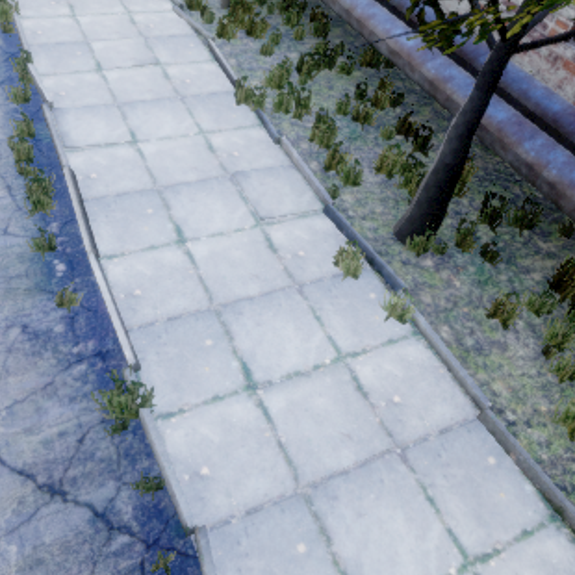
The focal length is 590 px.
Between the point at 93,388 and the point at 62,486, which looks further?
the point at 93,388

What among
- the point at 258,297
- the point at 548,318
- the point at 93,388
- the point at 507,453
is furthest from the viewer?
the point at 548,318

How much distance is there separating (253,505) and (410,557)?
1.30 meters

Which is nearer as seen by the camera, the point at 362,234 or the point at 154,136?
the point at 362,234

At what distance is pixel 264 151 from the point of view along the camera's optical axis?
8.34 m

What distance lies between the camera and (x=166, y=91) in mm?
8874

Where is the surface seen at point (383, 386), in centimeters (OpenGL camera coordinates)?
(92, -92, -617)

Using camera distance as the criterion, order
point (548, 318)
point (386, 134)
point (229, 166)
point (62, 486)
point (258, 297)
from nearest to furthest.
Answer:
point (62, 486) < point (258, 297) < point (548, 318) < point (229, 166) < point (386, 134)

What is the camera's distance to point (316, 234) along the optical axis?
7412 millimetres

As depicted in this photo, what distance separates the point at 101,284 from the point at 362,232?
331 centimetres

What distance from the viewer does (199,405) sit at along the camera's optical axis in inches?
222

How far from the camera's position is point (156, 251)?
6.72 m

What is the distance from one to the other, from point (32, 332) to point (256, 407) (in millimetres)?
2273

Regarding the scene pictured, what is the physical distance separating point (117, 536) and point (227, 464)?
1.02m

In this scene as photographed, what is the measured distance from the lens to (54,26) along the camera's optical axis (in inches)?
377

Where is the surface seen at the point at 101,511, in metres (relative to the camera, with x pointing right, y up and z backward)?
(-1.48, -1.70, -4.90)

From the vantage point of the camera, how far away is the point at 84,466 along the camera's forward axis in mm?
5072

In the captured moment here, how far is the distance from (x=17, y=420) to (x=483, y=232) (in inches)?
235

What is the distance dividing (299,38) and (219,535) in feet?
29.2

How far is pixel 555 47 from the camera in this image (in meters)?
10.3

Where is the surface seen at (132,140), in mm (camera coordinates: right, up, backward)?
(-2170, 2069, -7917)

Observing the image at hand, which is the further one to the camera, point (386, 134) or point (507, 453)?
point (386, 134)

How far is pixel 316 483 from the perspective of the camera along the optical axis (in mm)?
5412
